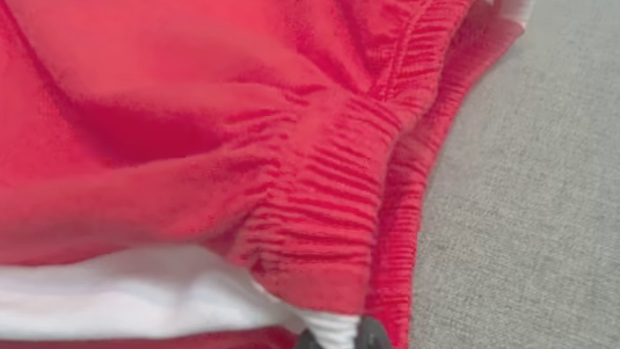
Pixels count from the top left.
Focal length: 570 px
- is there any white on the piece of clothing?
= yes, there's some white
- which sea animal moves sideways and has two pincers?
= a crab
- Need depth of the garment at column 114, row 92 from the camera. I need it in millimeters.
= 171
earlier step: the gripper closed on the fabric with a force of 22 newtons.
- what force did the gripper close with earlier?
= 22 newtons
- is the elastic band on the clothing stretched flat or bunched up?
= it's bunched up into lots of small gathers.
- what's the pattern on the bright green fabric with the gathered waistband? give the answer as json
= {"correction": "the fabric with the gathered waistband is red, not green", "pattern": "none visible, it looks plain apart from a white stripe or panel"}
